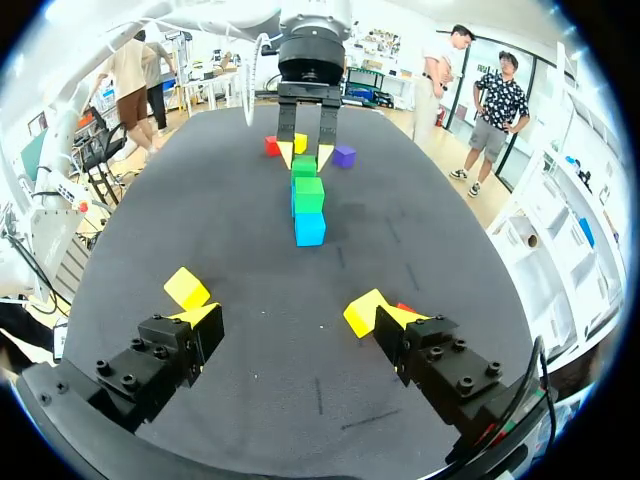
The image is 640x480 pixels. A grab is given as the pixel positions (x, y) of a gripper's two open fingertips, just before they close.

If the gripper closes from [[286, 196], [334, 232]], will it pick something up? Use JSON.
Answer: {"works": true}

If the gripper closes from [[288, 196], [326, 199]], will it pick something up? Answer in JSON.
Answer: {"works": true}

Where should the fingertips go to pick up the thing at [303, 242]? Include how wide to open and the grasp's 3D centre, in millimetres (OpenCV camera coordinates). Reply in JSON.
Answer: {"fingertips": [[285, 214], [330, 211]], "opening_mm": 52, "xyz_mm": [2, -23, 240]}

